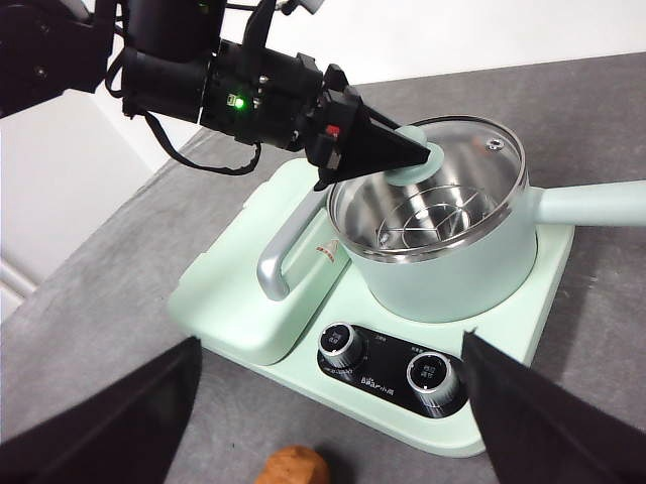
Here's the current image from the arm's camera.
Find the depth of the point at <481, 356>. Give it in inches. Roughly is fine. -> 4 inches
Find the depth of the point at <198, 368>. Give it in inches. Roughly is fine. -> 5 inches
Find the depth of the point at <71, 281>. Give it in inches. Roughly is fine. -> 31 inches
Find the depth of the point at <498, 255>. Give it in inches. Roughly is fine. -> 13 inches
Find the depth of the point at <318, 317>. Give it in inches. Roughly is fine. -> 17 inches
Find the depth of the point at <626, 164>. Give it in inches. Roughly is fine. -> 19 inches
